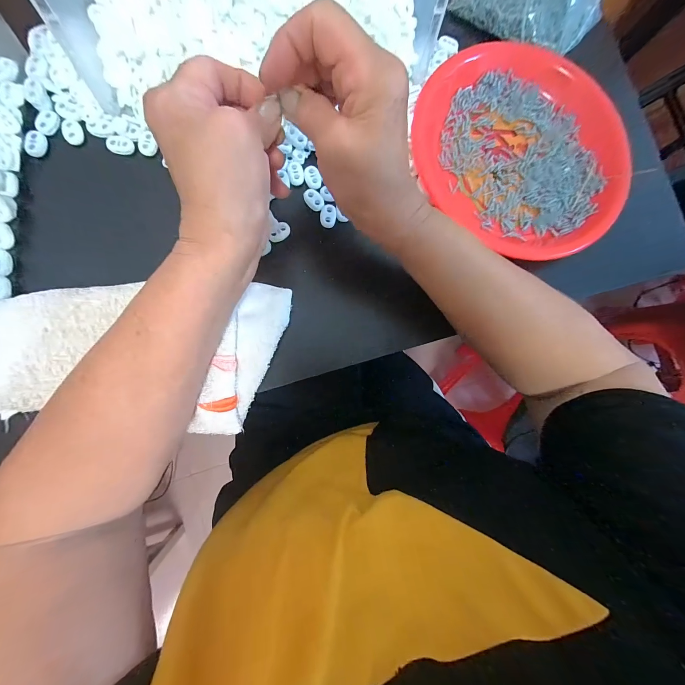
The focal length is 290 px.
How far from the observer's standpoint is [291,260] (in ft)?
0.939

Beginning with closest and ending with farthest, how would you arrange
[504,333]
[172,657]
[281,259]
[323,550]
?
[172,657]
[323,550]
[504,333]
[281,259]

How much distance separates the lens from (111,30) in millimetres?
241

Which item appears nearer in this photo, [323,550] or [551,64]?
[323,550]

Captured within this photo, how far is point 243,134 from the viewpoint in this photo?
0.516 ft

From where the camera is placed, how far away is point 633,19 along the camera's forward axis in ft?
1.727

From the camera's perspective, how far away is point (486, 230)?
299mm

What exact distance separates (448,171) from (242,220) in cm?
24.0

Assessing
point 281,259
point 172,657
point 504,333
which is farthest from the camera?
point 281,259

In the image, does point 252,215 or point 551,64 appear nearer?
point 252,215

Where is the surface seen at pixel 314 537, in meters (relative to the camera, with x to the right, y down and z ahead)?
(-0.020, 0.140, 0.209)

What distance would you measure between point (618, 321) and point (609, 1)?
0.916m

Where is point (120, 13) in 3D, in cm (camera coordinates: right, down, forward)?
(-18.2, -27.1, 24.0)

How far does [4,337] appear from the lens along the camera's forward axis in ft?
0.667

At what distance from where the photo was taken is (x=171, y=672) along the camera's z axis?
14.6 centimetres

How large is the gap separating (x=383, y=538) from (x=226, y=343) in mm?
185

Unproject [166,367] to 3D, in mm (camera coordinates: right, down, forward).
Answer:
(-109, 15, 180)

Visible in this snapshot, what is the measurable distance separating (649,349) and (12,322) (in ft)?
5.037

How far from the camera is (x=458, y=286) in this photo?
229 millimetres

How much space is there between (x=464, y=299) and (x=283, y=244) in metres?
0.173

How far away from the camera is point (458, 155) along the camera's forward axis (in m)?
0.305

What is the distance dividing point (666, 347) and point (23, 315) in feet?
4.295
